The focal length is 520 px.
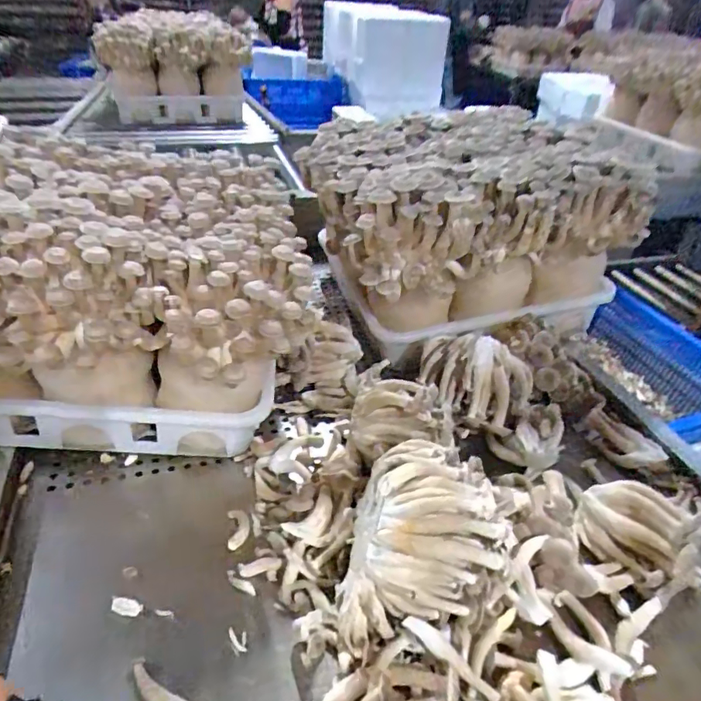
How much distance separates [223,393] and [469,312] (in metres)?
0.42

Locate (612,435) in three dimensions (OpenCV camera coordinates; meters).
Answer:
(0.370, 0.121, 0.732)

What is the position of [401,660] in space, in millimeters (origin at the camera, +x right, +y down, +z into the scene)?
(45, 278, 464)

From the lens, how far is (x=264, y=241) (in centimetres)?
62.6

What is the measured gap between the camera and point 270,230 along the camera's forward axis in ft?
2.17

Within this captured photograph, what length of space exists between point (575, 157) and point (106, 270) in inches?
27.18

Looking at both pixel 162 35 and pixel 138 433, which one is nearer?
pixel 138 433

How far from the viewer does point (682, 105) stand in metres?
1.62

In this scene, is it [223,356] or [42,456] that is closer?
[223,356]

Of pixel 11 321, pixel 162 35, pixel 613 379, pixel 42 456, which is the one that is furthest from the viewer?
pixel 162 35

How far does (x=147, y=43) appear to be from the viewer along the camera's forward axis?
62.37 inches

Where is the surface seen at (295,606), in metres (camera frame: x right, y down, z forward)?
(-0.055, 0.259, 0.524)

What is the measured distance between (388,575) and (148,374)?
1.278ft

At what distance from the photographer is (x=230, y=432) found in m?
0.66

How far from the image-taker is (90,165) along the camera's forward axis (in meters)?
0.75

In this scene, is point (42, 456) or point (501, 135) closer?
point (42, 456)

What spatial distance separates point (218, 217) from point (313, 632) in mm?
491

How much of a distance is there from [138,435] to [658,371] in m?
1.31

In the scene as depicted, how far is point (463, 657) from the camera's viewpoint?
472mm

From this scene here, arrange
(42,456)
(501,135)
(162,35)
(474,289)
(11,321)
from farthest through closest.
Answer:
(162,35)
(501,135)
(474,289)
(42,456)
(11,321)

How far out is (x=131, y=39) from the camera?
5.290 feet

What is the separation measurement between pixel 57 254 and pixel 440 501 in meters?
0.43

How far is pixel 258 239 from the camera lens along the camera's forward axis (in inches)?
24.84
